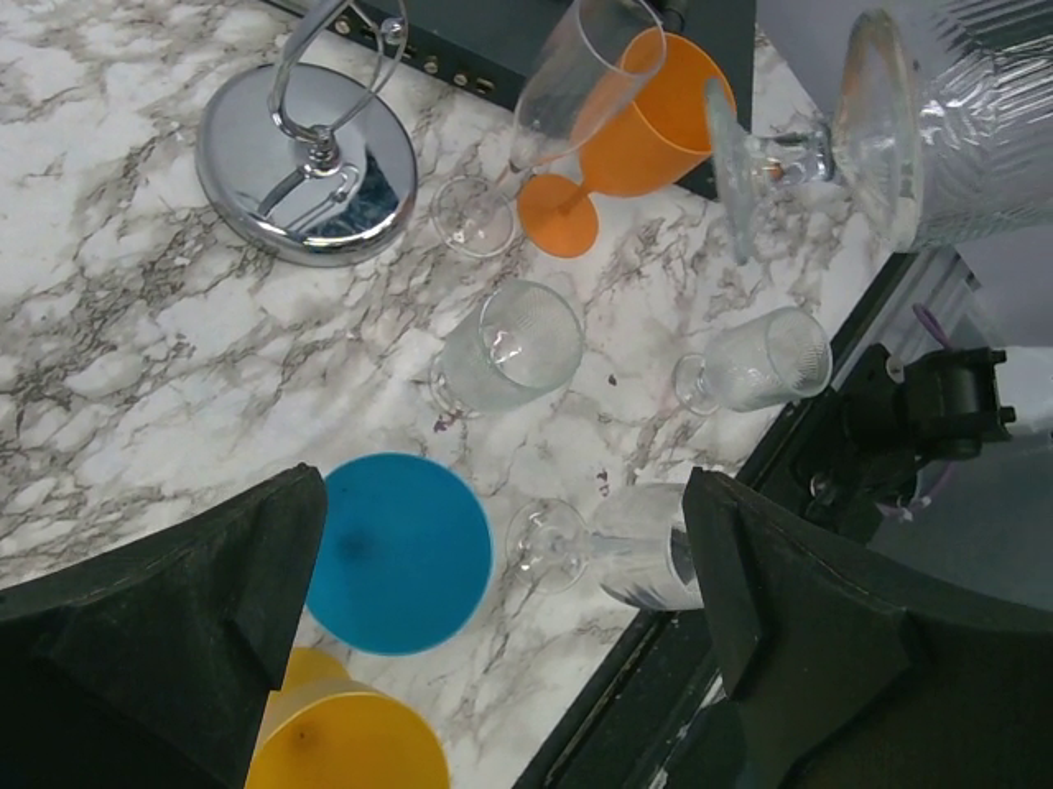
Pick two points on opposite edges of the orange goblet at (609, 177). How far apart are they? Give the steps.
True span ~ 18.4 cm
Opposite edges: (542, 249), (716, 65)
Span in pixels = sqrt((716 - 542)**2 + (249 - 65)**2) = 253 px
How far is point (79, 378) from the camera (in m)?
0.370
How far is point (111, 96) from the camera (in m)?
0.408
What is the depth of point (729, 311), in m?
0.603
